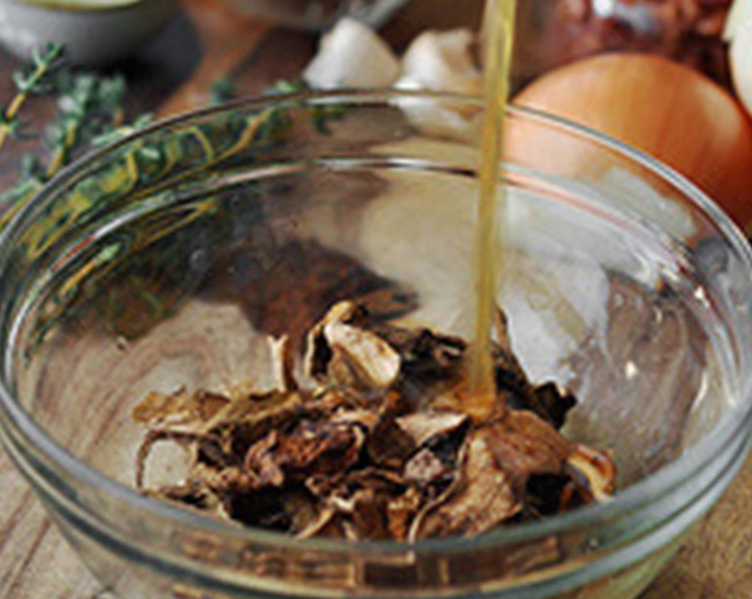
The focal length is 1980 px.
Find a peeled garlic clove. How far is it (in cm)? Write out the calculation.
Position in the image: (440, 75)
Endpoints: (439, 31), (443, 136)
Apparent size = sqrt((443 - 439)^2 + (136 - 31)^2) = 105 px
Actual size ≈ 2.6 cm
Depth = focal length * actual size / apparent size = 1980 * 2.6 / 105 = 49.0 cm
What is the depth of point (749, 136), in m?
0.44
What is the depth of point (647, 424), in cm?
36.8
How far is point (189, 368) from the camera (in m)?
0.39
